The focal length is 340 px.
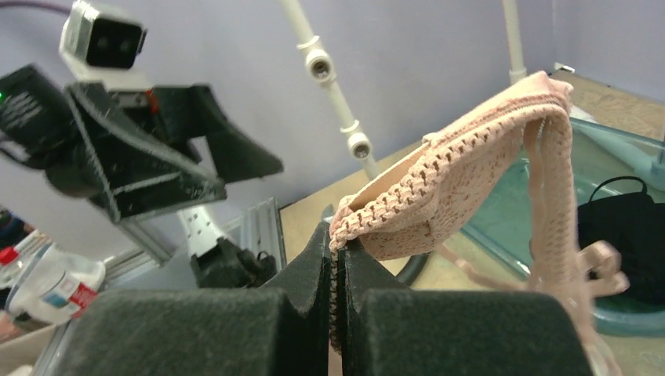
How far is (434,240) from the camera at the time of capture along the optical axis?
5.17 inches

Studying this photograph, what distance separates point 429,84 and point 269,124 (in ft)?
1.18

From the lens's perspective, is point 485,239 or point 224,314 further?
point 485,239

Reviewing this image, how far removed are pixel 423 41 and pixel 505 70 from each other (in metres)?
0.21

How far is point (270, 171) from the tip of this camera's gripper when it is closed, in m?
0.18

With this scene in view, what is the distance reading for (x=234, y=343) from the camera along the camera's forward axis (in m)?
0.03

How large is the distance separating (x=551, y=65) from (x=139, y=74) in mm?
859

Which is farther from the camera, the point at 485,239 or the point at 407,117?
the point at 407,117

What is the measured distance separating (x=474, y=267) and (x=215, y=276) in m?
0.37

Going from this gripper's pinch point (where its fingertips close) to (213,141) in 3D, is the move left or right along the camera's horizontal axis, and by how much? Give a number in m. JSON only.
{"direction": "left", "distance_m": 0.117}

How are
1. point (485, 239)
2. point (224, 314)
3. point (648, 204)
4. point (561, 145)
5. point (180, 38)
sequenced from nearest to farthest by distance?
point (224, 314) → point (561, 145) → point (648, 204) → point (485, 239) → point (180, 38)

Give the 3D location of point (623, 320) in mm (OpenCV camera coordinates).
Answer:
(249, 111, 294)

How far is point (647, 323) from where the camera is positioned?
0.29m

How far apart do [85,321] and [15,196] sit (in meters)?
1.03

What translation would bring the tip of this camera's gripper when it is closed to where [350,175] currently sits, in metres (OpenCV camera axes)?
(0.029, -0.060, 0.675)

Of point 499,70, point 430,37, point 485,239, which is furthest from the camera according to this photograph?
point 499,70

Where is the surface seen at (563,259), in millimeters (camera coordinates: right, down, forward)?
(95, 28, 143)

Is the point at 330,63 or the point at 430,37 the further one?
the point at 430,37

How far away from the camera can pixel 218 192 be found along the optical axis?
22.3 cm

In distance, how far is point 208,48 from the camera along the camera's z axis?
621mm

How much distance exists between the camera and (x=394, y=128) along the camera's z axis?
2.574 ft

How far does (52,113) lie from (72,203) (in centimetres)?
67.4

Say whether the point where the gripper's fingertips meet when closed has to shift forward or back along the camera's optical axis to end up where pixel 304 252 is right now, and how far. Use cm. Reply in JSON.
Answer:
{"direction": "back", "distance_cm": 4.5}

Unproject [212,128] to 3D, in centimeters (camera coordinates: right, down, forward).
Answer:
(-11.9, -6.2, 31.9)

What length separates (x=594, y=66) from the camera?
689 mm

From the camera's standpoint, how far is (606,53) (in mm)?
651

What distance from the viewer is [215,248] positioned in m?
0.51
